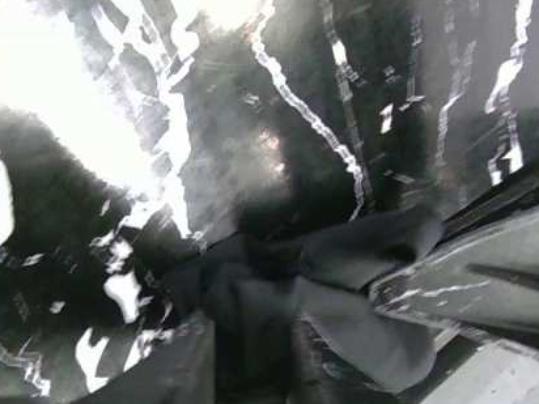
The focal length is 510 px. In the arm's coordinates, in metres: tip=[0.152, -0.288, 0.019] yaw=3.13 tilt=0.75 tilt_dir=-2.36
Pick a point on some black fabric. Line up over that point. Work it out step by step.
Black fabric: pixel (254, 285)
Going straight down, the gripper lands at: (254, 323)
Gap right in the picture ≈ -0.003 m
Gap up in the picture ≈ 0.015 m
Picture right, in the arm's axes = (cos(yaw), sin(yaw)) = (cos(3.13), sin(3.13)) = (-1.000, 0.012)
Picture up, in the arm's axes = (-sin(yaw), cos(yaw)) = (-0.012, -1.000)
Move = gap right × picture right + gap up × picture up = -0.003 × (-1.000, 0.012) + 0.015 × (-0.012, -1.000) = (0.003, -0.015) m
Target = tip + move = (0.152, -0.288) + (0.003, -0.015) = (0.155, -0.303) m
Length of the move = √(0.003² + (-0.015)²) = 0.015 m
Lined up to begin with (within 0.02 m)? 0.015 < 0.02, so yes
